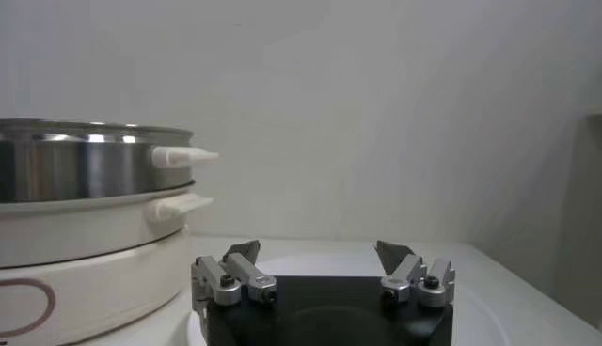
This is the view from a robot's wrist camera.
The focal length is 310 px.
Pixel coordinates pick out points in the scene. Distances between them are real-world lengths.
Pixel (85,278) and pixel (543,107) sit about 78.0 centimeters from each other.
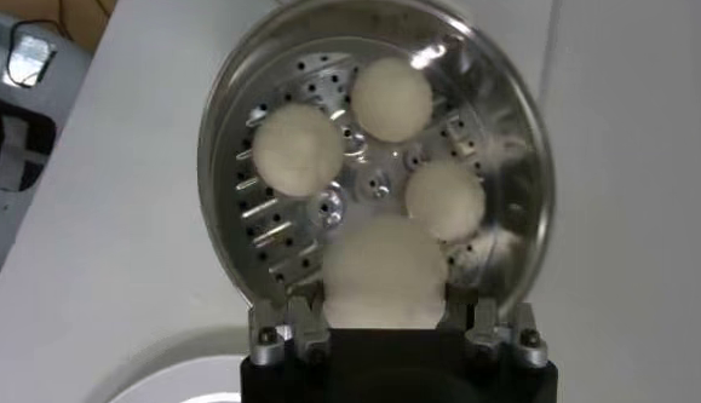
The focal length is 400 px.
Pixel (567,252) and pixel (331,21) sit about 48.7 centimeters from each other.
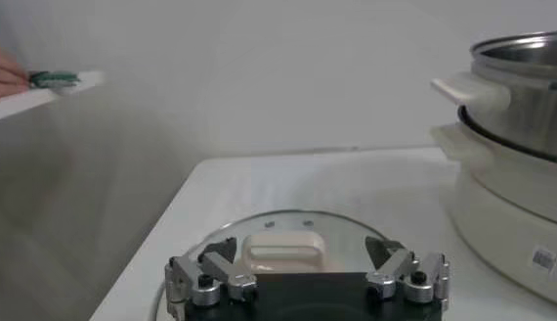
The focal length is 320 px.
Pixel (103,173) and pixel (327,83) sit about 53.5 centimeters from each other.
